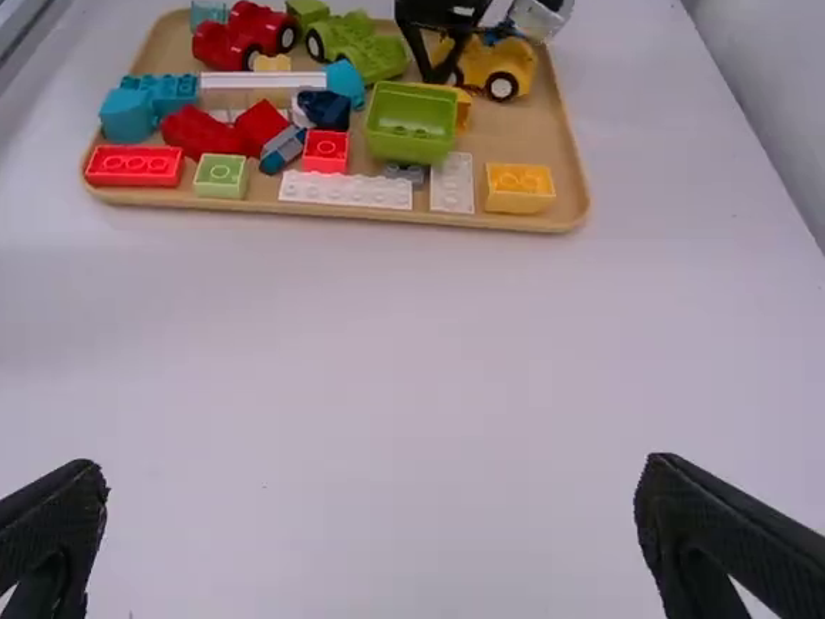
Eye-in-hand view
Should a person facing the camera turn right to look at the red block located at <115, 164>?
yes
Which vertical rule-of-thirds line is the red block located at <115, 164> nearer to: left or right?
left
